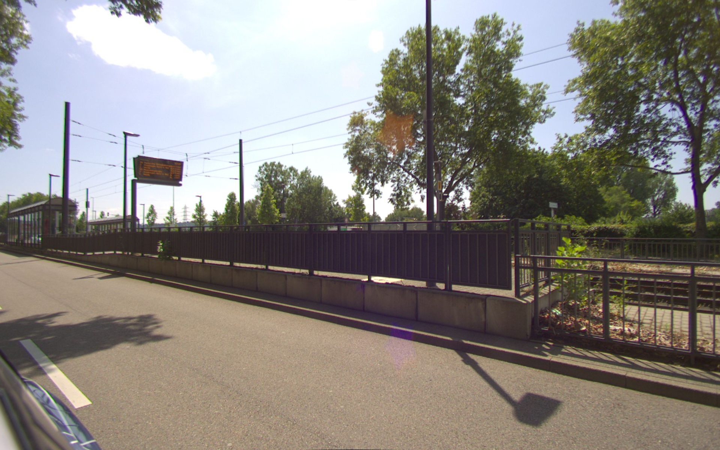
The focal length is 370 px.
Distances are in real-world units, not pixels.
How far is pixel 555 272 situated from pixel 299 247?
14.8ft

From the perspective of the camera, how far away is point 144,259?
12142 millimetres

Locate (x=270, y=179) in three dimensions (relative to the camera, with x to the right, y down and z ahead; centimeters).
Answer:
(-1735, -894, 7742)

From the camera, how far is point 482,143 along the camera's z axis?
28428 mm

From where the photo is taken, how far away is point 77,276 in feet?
41.5

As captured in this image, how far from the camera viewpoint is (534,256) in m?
4.40

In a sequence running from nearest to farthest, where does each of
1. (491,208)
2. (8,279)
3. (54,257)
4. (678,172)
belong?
(8,279)
(54,257)
(678,172)
(491,208)

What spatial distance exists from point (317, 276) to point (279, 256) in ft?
3.90

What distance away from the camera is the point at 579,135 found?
2386 centimetres

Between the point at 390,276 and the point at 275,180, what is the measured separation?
74.9 metres

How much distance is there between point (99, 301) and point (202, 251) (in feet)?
8.18

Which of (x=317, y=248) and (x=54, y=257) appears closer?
(x=317, y=248)

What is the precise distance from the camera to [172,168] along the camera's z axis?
1469cm

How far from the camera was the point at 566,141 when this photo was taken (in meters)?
26.6

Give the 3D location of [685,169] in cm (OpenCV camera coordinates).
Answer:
(2176, -346, 2456)

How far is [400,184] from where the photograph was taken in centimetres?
3649

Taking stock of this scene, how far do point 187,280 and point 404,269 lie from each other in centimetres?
692

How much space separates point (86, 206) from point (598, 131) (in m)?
26.7

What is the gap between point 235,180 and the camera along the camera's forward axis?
1202 inches

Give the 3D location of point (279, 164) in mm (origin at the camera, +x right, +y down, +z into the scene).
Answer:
(-15768, -12280, 79277)

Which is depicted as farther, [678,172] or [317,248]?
[678,172]

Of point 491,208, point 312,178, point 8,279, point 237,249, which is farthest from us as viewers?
point 312,178

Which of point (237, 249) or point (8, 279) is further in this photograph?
point (8, 279)
